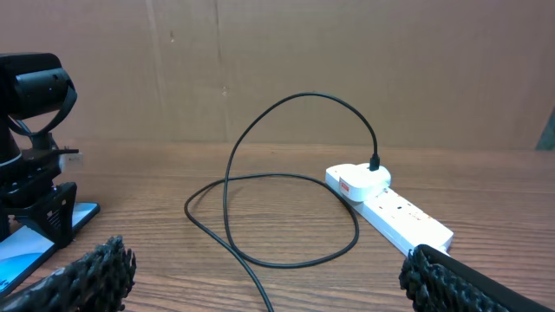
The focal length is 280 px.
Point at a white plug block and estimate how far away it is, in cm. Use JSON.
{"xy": [403, 224], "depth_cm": 34.1}
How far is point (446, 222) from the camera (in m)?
0.382
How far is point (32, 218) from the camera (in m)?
0.296
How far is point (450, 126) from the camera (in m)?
0.581
